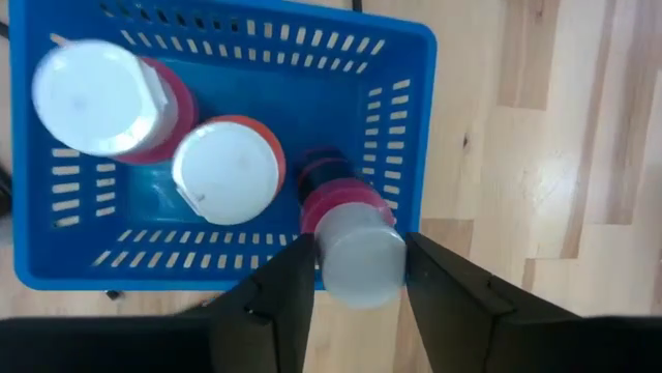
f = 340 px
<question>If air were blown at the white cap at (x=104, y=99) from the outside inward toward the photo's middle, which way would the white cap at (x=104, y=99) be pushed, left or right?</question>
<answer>right</answer>
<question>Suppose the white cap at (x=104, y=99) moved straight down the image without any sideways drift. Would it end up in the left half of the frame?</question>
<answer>yes</answer>
